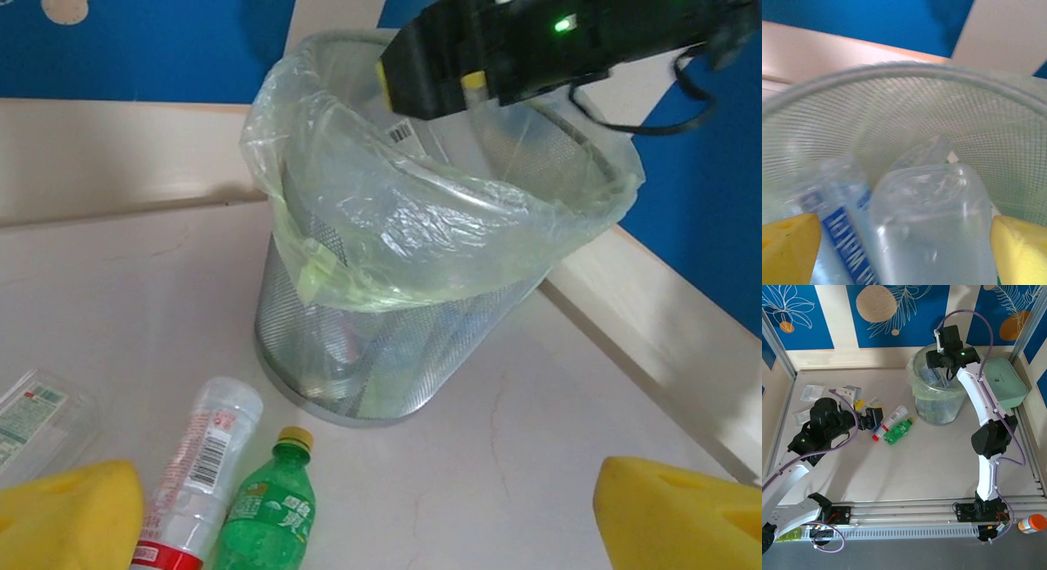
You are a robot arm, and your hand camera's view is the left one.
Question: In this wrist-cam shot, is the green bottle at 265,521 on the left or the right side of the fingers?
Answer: Left.

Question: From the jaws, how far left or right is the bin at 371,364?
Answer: Right 0.7 cm.

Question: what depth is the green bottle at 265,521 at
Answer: Approx. 33.2 cm.

